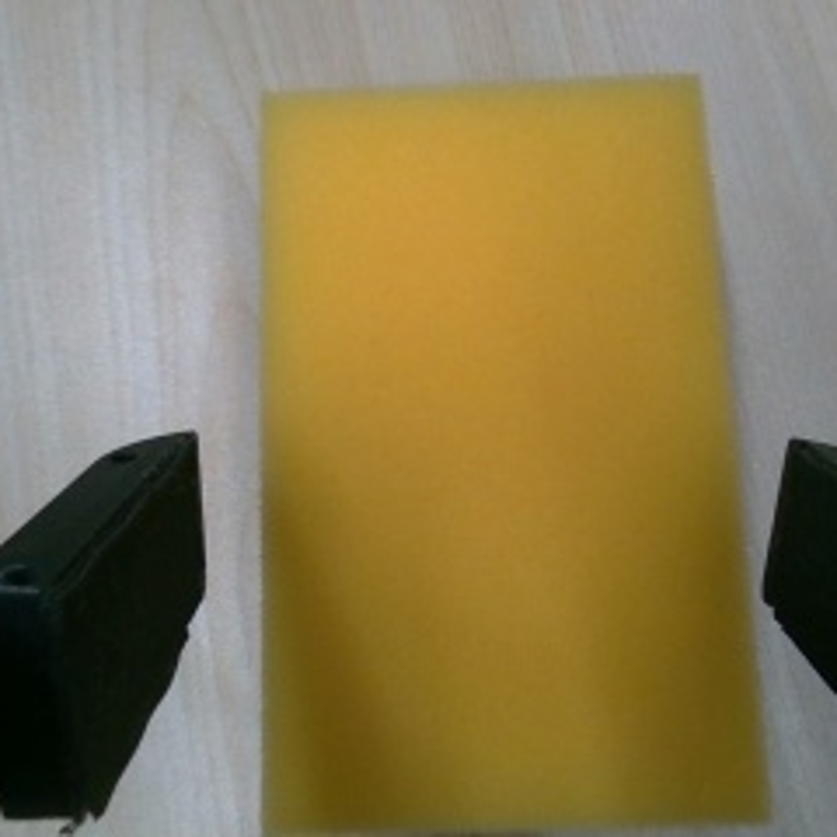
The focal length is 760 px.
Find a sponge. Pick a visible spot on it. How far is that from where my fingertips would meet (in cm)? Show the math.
Where the fingertips would meet: pixel (470, 462), depth: about 11.2 cm
Sponge: pixel (510, 667), depth: about 10.4 cm
Forward = object depth - fingertip depth = 10.4 - 11.2 = -0.8 cm
Right of the fingertips: about 0.5 cm
Down from the fingertips: about 2.8 cm
Straight-line distance = sqrt(forward^2 + right^2 + down^2) = sqrt((-0.8)^2 + 0.5^2 + 2.8^2) = 3.0 cm
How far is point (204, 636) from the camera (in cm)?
14.0
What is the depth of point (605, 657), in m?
0.10
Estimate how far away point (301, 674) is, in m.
0.10
